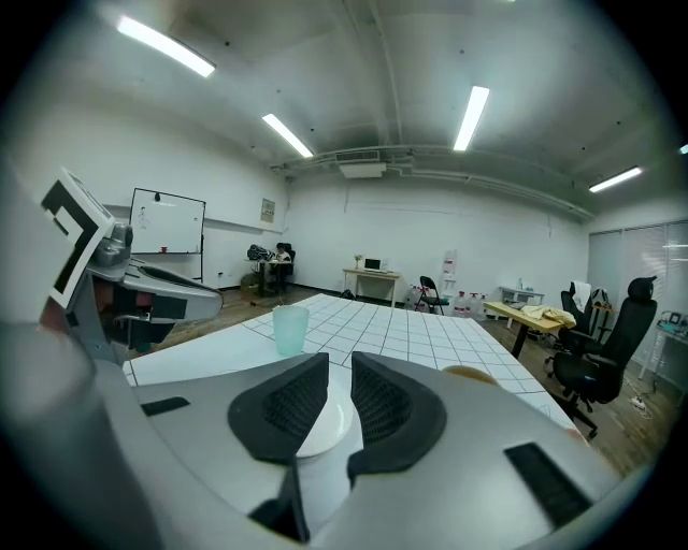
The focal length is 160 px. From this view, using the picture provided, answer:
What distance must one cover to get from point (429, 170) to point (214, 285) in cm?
486.7

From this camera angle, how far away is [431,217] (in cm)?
311.6

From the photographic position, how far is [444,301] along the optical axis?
2404mm

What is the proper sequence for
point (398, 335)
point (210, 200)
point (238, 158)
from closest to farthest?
point (398, 335) < point (210, 200) < point (238, 158)

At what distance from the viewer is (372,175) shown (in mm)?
3291

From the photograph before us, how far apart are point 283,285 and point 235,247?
1.382 metres

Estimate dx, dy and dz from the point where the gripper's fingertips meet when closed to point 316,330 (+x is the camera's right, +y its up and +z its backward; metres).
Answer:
(-0.065, -0.122, -0.363)

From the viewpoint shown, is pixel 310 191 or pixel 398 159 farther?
pixel 310 191

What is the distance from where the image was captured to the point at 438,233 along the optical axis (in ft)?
10.099

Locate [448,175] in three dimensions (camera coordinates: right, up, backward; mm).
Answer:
(2120, 1893, -2568)

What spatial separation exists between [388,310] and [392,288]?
2937 mm

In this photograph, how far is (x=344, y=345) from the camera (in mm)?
400

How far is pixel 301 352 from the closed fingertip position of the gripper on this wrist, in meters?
0.281

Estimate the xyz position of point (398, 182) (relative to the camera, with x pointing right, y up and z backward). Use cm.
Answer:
(132.1, 206.3, -333.5)

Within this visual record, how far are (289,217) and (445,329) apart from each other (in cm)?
465.4

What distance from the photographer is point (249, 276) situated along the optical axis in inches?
142.06

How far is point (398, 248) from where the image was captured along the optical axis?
11.164ft

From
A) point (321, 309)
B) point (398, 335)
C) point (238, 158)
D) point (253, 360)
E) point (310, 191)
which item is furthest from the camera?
point (310, 191)

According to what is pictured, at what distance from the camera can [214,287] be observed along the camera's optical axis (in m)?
2.868

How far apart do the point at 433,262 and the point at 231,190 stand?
4450 millimetres

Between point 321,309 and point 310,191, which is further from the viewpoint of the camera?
point 310,191

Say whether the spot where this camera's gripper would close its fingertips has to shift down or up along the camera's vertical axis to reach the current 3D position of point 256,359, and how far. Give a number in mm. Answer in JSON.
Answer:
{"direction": "down", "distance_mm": 129}

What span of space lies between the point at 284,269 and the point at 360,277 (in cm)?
181.2

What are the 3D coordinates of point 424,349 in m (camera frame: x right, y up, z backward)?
(0.228, -0.212, -0.392)

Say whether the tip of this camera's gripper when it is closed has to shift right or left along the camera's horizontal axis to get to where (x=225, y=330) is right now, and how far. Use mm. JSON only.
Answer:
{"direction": "left", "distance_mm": 306}

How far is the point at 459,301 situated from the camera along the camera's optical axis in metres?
2.776

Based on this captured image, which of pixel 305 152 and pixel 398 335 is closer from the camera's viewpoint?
pixel 398 335
